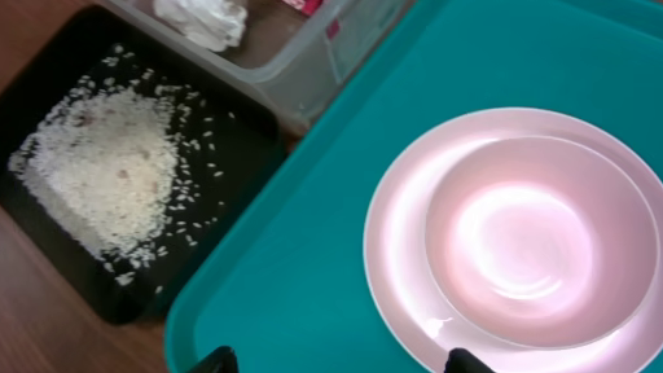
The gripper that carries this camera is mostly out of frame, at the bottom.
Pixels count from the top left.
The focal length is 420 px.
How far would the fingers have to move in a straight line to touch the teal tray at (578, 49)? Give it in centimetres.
I'd put it at 32.4 centimetres.
